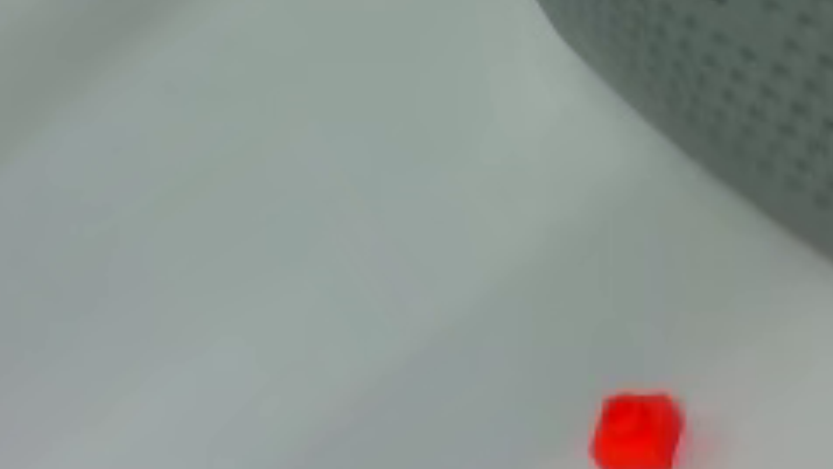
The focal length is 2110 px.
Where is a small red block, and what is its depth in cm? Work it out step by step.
Pixel: (635, 432)
Edges: (593, 435), (684, 435)
Apparent span = 684 - 593 = 91 px
Physical span ≈ 2.0 cm
Depth = focal length × physical span / apparent span = 2110 × 2.0 / 91 = 46.4 cm
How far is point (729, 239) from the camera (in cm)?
50.5
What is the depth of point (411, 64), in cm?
63.6
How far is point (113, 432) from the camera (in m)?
0.576
